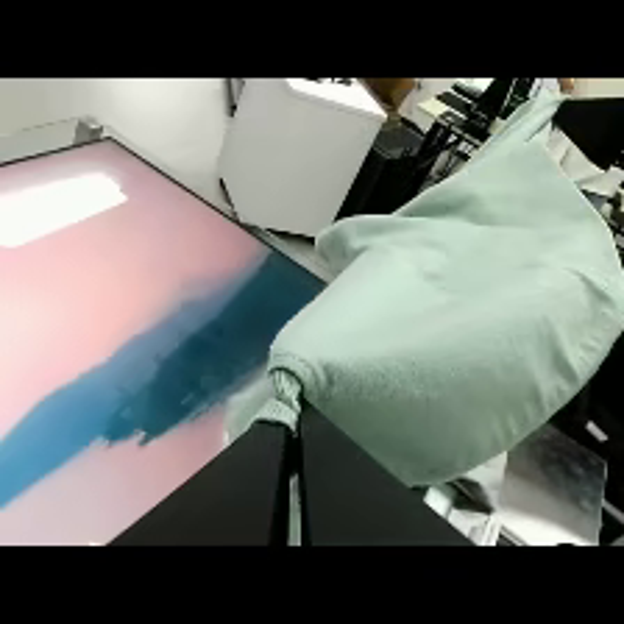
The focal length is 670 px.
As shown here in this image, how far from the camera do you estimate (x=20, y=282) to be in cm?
97.1

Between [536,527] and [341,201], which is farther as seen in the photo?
[341,201]

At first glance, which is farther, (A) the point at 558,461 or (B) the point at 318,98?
(B) the point at 318,98

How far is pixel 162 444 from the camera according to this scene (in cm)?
85.7

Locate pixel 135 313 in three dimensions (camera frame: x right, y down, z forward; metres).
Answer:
(-0.236, -0.014, 1.017)

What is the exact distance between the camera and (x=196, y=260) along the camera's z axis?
1.191 m

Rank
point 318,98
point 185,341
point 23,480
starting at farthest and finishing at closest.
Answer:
point 318,98 → point 185,341 → point 23,480

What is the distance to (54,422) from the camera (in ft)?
2.673

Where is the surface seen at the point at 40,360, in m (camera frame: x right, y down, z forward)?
(-0.327, 0.050, 0.874)

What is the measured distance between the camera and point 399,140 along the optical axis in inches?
114.95

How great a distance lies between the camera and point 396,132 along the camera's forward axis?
2.993m

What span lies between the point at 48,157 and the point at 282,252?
0.476 meters

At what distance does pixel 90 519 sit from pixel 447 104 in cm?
240.1

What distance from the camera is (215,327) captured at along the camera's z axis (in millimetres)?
1075

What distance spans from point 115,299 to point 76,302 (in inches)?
2.41

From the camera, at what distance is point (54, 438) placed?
79.6 cm

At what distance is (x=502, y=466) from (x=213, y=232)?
0.670 metres

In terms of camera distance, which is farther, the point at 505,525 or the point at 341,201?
the point at 341,201

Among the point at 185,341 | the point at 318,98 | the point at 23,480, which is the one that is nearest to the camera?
the point at 23,480

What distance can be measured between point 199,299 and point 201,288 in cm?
3.4

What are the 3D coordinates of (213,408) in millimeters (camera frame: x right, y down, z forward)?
(-109, 120, 940)

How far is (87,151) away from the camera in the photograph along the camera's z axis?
4.351 feet

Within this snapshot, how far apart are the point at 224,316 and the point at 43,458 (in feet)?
1.352
